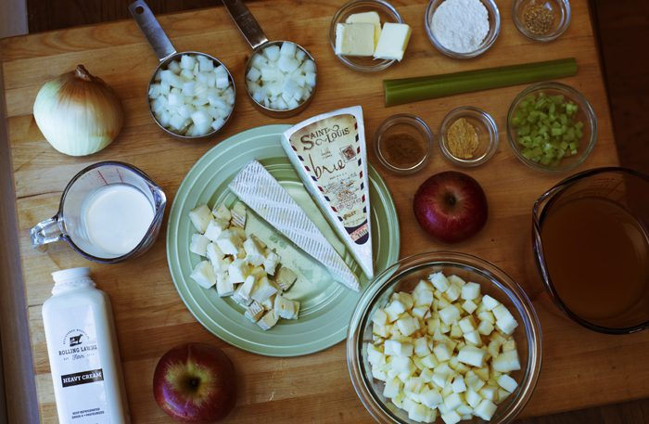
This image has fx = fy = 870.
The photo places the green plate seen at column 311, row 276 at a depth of 95.1 cm.
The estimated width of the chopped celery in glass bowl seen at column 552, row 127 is 10.1 cm.
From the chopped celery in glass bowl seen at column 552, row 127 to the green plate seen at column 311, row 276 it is 30.9 cm.
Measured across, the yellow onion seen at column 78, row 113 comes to 9.4 cm.
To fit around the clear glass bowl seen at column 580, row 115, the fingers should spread 9.9 cm.
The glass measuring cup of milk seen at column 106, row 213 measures 10.6 cm across.
